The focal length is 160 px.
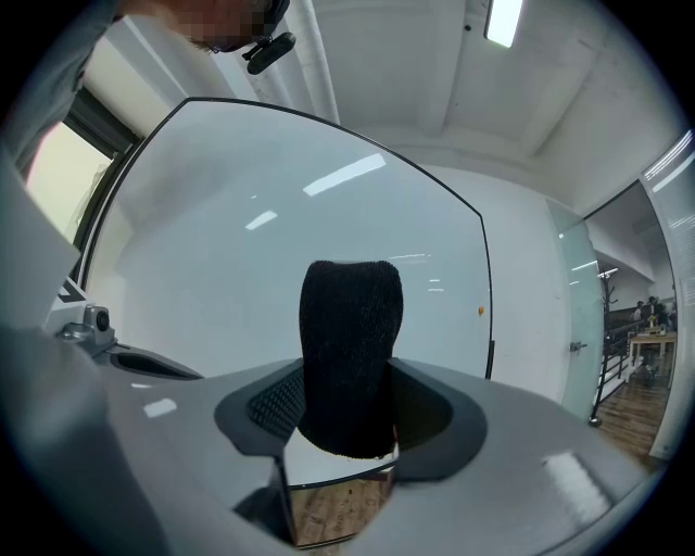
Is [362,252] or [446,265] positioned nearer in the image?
[362,252]

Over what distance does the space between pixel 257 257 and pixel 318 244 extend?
0.111 meters

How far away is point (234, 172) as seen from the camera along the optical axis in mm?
250

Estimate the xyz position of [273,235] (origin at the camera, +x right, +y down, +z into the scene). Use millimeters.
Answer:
(-134, -72, 268)

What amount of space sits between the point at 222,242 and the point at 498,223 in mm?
1616

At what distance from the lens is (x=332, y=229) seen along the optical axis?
31.8 centimetres

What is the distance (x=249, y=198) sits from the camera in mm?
258

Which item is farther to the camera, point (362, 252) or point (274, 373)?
point (362, 252)

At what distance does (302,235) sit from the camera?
29.1 cm

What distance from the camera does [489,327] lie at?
1.802 ft

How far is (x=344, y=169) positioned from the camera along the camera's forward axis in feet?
1.175

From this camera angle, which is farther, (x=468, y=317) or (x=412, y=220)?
(x=468, y=317)

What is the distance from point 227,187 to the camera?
0.242 metres

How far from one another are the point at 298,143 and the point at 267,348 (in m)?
0.438

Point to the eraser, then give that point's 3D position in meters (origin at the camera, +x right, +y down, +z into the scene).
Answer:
(350, 357), at (0.001, 0.050, 0.095)

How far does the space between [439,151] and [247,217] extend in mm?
2035

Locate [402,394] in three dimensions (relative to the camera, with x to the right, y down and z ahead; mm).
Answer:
(31, 69, 81)

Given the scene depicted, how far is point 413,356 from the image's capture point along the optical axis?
0.355 meters
